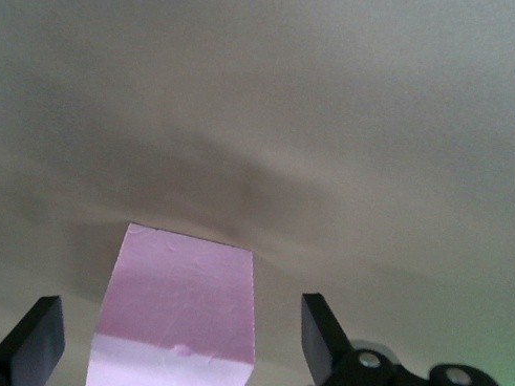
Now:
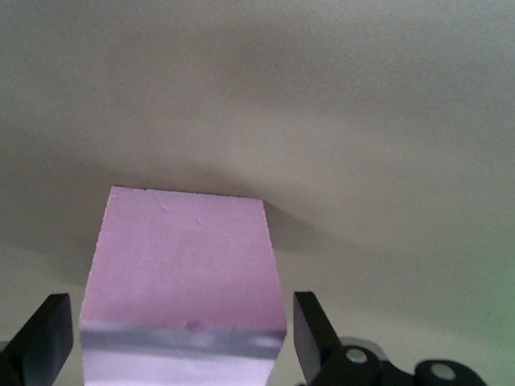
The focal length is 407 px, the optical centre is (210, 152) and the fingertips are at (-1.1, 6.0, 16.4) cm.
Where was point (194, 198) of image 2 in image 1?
[196, 243]
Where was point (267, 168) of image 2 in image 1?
[260, 225]
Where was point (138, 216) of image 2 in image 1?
[148, 252]
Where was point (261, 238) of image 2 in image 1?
[246, 285]
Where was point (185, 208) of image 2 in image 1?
[187, 250]
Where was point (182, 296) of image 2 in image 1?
[175, 325]
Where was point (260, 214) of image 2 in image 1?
[248, 264]
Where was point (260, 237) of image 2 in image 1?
[245, 284]
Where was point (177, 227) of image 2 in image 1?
[179, 266]
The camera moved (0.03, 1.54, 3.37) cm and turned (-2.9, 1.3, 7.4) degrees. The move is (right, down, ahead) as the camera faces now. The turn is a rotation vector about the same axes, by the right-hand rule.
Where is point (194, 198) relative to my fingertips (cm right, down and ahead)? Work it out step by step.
Match in image 1: (196, 243)
Lens distortion: small
Corrected for the turn = (196, 243) rotated by (2.9, -1.3, -7.4) degrees = (197, 223)
Shift in y = 223 - 198 = 25 px
Pixels from centre = 223 - 152 = 71 px
Depth = (focal length × move down - pixels from centre × move ahead) / shift = (407 × 1.54 - 71 × 3.37) / 25 = (626.78 - 239.27) / 25 = 387.51 / 25 = 15.5 cm
Right of the camera = (x - centre x) × depth / focal length = (194 - 210) × 15.5 / 407 = -0.6 cm
Down from the camera = (y - centre y) × depth / focal length = (198 - 152) × 15.5 / 407 = 1.8 cm
From the fingertips = (right, down, depth) - fingertips = (-0.6, 1.8, 15.5) - (-1.1, 6.0, 16.4) = (0.5, -4.2, -0.9) cm
Between the fingers? no
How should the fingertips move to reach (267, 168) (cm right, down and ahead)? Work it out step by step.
Match in image 1: (260, 225)
Lens distortion: small
Corrected for the turn = (260, 225) rotated by (2.9, -1.3, -7.4) degrees = (258, 197)
Shift in y = 197 - 168 = 29 px
Pixels from centre = 197 - 152 = 45 px
Depth = (focal length × move down - pixels from centre × move ahead) / shift = (407 × 1.54 - 45 × 3.37) / 29 = (626.78 - 151.65) / 29 = 475.13 / 29 = 16.4 cm
Right of the camera = (x - centre x) × depth / focal length = (267 - 210) × 16.4 / 407 = 2.3 cm
Down from the camera = (y - centre y) × depth / focal length = (168 - 152) × 16.4 / 407 = 0.6 cm
From the fingertips = (right, down, depth) - fingertips = (2.3, 0.6, 16.4) - (-1.1, 6.0, 16.4) = (3.4, -5.4, 0.0) cm
Between the fingers? no
